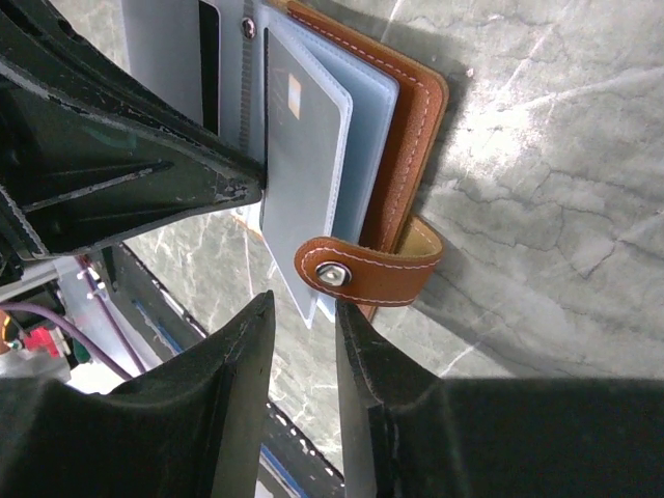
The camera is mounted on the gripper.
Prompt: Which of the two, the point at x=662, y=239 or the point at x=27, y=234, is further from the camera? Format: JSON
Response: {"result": "point at x=27, y=234"}

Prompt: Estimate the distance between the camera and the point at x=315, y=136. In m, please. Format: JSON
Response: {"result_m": 0.124}

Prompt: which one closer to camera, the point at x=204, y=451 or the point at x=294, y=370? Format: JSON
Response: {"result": "point at x=204, y=451"}

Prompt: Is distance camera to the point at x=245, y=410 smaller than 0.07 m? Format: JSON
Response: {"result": false}

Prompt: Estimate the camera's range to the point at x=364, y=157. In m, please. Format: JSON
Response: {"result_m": 0.121}

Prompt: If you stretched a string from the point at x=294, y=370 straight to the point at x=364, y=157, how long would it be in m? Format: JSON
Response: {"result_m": 0.152}

